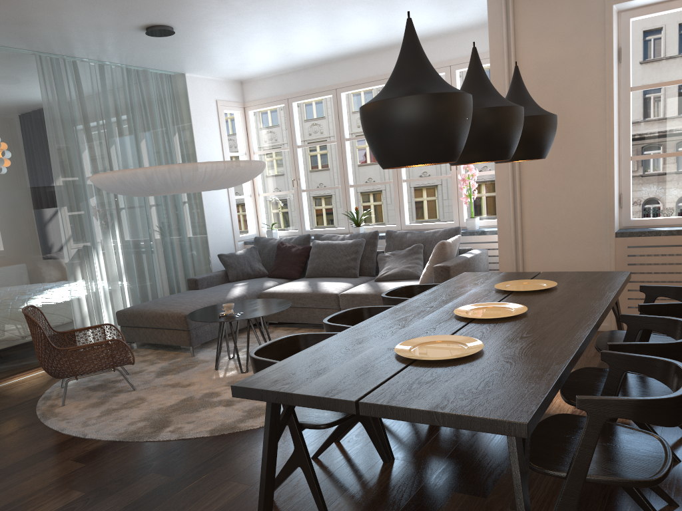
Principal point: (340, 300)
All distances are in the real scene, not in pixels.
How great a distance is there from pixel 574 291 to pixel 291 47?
407cm

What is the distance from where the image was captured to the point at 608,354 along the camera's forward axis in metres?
2.18

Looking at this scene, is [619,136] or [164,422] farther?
[619,136]

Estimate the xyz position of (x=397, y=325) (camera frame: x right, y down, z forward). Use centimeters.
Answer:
(28, 13, 285)

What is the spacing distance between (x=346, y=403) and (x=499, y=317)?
1.15 metres

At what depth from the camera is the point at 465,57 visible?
232 inches

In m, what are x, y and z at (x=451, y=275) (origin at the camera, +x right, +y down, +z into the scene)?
(0.91, -0.20, 4.87)

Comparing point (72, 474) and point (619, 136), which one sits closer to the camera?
point (72, 474)

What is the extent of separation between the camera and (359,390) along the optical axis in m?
2.00

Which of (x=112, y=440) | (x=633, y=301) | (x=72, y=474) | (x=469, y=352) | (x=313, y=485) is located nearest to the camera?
(x=469, y=352)

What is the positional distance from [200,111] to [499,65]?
3547mm

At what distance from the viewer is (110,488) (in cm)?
294

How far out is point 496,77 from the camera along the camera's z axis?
4.89 metres

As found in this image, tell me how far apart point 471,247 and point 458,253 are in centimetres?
30

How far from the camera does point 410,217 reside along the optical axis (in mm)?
63698

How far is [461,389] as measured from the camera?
6.28 feet

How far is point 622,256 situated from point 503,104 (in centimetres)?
264

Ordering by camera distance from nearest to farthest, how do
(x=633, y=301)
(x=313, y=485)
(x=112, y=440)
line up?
(x=313, y=485) < (x=112, y=440) < (x=633, y=301)

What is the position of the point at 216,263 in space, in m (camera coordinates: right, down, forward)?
(-1.50, -0.43, 7.10)

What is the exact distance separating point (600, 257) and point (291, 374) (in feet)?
11.3

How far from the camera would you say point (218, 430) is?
3.51 metres

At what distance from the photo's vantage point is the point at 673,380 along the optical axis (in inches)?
78.9

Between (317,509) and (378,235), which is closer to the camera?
(317,509)
